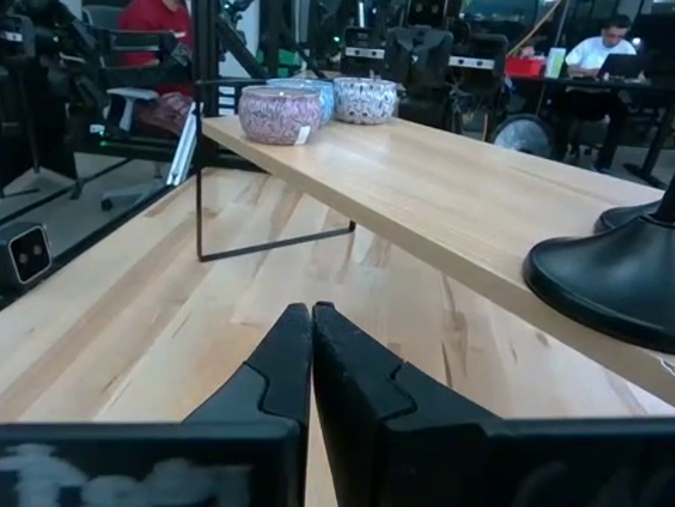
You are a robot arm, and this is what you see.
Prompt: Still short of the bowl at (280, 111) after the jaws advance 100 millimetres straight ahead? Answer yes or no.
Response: yes

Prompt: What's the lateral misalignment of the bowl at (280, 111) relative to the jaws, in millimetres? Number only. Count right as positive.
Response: -8

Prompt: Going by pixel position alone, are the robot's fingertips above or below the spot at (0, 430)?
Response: above

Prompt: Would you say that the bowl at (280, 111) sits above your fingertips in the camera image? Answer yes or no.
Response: yes

